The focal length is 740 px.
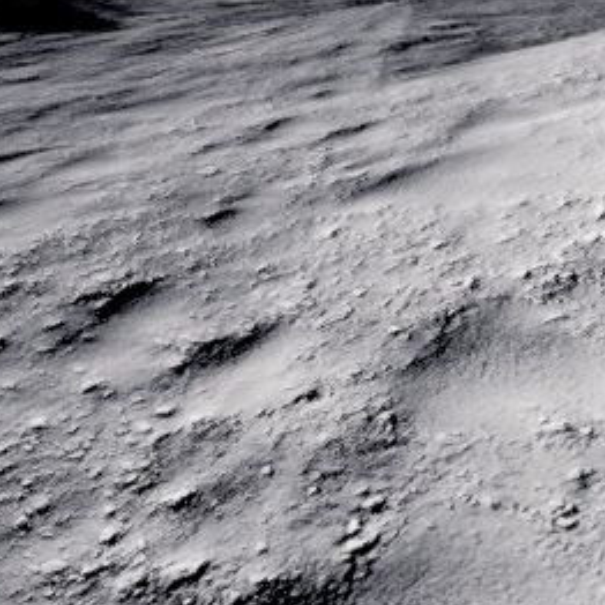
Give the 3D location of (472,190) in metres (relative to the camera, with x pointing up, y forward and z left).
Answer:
(0.72, 5.18, -1.08)

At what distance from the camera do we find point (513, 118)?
681 cm

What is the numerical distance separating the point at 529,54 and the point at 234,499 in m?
8.05

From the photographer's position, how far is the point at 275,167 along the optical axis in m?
6.78

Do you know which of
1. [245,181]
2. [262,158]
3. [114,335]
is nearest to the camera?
[114,335]

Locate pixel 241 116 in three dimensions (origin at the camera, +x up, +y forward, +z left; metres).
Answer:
(2.16, 8.86, 0.78)

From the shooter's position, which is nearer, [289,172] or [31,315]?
[31,315]

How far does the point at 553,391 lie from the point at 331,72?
807cm

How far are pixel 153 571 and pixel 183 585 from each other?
16 cm

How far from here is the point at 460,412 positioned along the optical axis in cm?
307

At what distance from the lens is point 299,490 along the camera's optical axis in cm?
284

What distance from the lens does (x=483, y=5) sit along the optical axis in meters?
13.6

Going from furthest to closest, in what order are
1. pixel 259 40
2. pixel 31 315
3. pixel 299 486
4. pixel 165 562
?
pixel 259 40 → pixel 31 315 → pixel 299 486 → pixel 165 562

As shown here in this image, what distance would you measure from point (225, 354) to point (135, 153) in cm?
466

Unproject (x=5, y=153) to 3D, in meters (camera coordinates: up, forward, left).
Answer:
(1.79, 8.69, 3.62)

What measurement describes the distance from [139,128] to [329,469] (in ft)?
23.2

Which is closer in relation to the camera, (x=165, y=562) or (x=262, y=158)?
(x=165, y=562)

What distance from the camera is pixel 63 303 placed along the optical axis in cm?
472

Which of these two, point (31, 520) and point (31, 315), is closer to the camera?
point (31, 520)

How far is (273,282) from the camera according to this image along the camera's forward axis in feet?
15.2

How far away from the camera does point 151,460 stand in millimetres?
3232

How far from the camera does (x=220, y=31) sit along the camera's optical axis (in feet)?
50.1

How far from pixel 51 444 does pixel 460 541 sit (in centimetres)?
196
